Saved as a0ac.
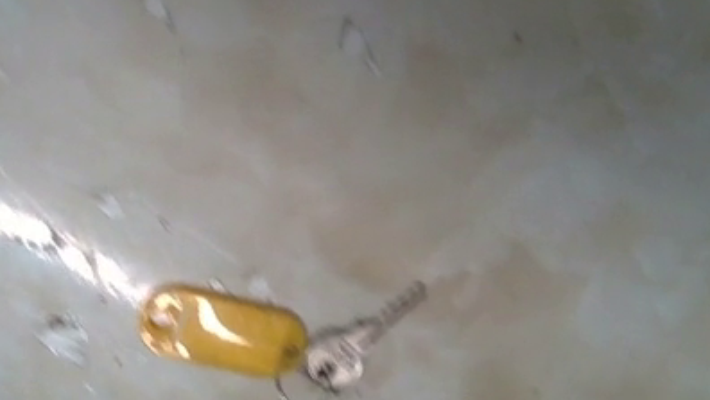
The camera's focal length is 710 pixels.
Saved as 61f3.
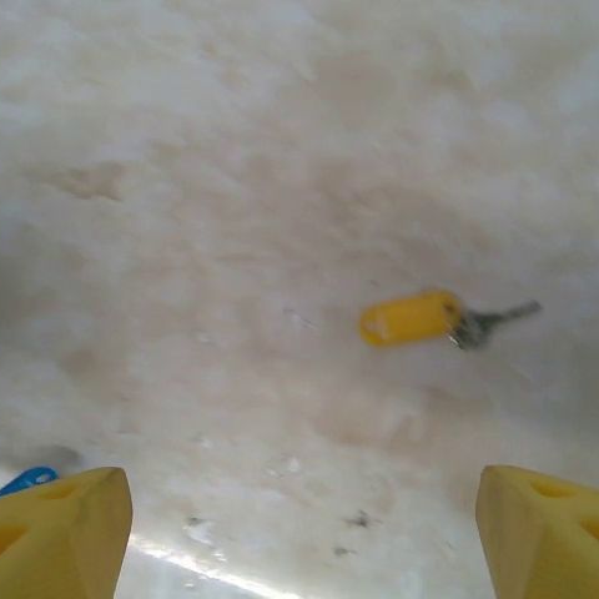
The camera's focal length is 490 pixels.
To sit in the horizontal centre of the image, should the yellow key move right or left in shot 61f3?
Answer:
left
